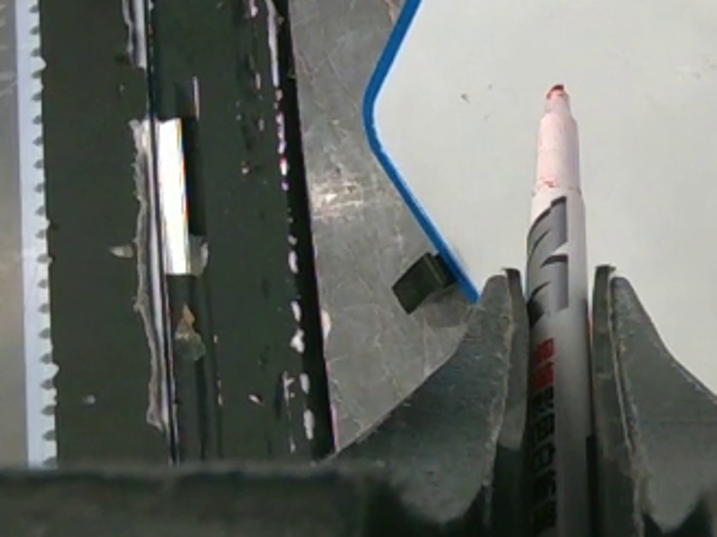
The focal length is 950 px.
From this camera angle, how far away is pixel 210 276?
0.42m

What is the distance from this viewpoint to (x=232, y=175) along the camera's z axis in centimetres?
42.8

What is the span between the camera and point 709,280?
0.25 m

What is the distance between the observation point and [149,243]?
43.5 centimetres

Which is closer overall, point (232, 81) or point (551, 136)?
point (551, 136)

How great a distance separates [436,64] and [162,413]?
0.629 feet

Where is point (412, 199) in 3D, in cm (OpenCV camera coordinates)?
(2.1, -2.7, 36.7)

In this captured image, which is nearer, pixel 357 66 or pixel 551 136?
pixel 551 136

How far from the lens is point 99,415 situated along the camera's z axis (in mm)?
433

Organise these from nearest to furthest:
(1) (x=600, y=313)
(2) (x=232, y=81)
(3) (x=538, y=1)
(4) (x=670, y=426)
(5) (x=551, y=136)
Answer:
(4) (x=670, y=426), (1) (x=600, y=313), (5) (x=551, y=136), (3) (x=538, y=1), (2) (x=232, y=81)

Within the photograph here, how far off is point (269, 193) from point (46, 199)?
4.13 inches

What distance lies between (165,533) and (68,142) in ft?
1.45

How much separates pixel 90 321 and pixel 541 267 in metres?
0.33

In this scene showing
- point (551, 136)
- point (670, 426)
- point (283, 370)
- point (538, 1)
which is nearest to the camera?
point (670, 426)

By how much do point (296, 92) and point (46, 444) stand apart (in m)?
0.18

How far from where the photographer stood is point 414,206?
1.209ft

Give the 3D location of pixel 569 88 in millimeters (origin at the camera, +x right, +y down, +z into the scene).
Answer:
(62, -53, 272)

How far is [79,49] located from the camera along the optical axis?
46.2cm

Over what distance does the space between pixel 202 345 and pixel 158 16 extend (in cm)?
15.2

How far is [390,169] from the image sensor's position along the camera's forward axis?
0.38 metres

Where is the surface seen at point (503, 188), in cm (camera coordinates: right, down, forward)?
(4.9, -2.7, 31.8)

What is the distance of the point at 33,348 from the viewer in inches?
17.71

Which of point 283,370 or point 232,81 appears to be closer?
point 283,370
